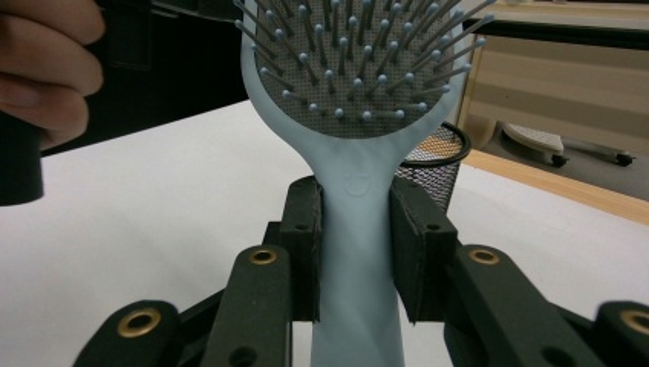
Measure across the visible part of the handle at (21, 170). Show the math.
Physical size ≈ 3.4 cm
Opposite edges: (21, 121), (21, 202)
Apparent size = 202 - 121 = 81 px
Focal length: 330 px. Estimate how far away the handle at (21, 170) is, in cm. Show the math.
Depth = focal length * physical size / apparent size = 330 * 3.4 / 81 = 13.9 cm
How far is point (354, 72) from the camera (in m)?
0.089
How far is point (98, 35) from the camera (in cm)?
14.4
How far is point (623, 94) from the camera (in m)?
1.059
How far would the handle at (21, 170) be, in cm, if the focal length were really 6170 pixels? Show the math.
Depth = focal length * physical size / apparent size = 6170 * 3.4 / 81 = 259.0 cm
